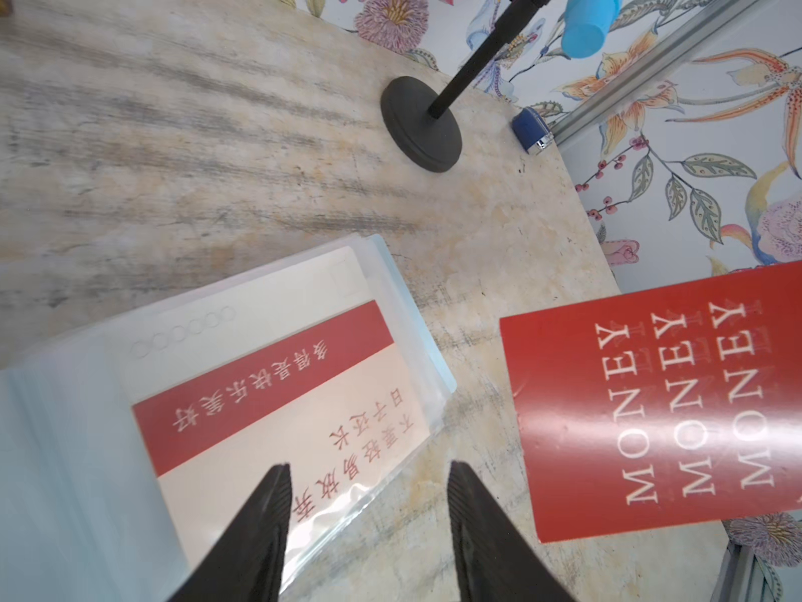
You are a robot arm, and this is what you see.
Operator: To reach the red strip at [355, 335], which way would the sleeved red card at [679, 390] need to slide across the image, right or left?
1: left
2: right
Robot: 1
Operator: In terms of distance from the camera, is the sleeved red card at [679, 390] closer or farther than the red strip at [355, 335]?
1: closer
2: farther
Robot: 1
